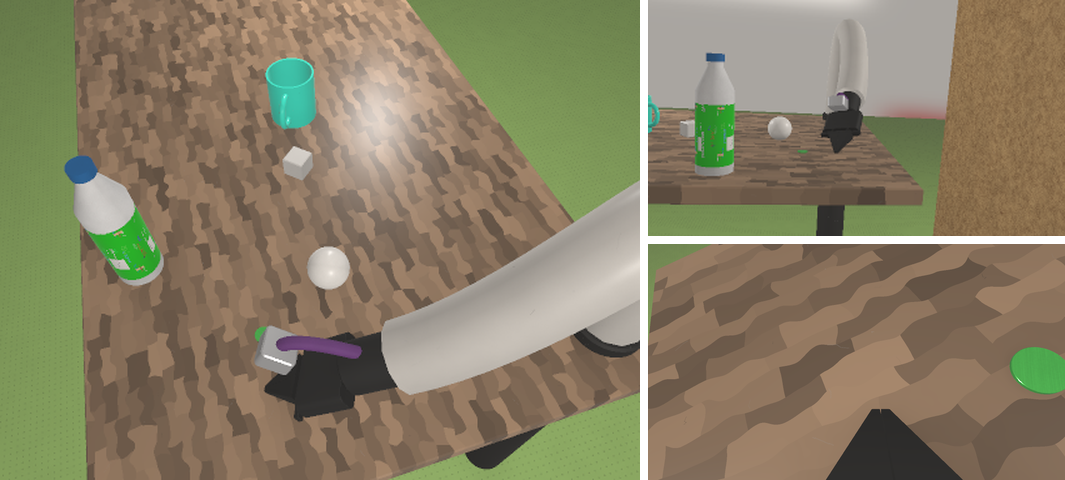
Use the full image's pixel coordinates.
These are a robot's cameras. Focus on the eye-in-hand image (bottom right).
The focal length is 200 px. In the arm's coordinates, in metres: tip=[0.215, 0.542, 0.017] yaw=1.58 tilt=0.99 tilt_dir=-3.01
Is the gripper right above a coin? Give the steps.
Coin: pixel (1039, 370)
Where the gripper would land if lowered straight down: (880, 414)
Gap right in the image ≈ 0.068 m
Gap up in the image ≈ 0.015 m
Image right, in the arm's axes = (cos(yaw), sin(yaw)) = (cos(1.58), sin(1.58)) = (-0.009, 1.000)
Image up, in the arm's axes = (-sin(yaw), cos(yaw)) = (-1.000, -0.009)
Move = gap right × image right + gap up × image up = 0.068 × (-0.009, 1.000) + 0.015 × (-1.000, -0.009) = (-0.016, 0.068) m
Goal = tip + move = (0.215, 0.542) + (-0.016, 0.068) = (0.199, 0.610) m
Length of the move = √((-0.016)² + 0.068²) = 0.070 m
Lined up (within 0.02 m)? 0.070 ≥ 0.02, so no
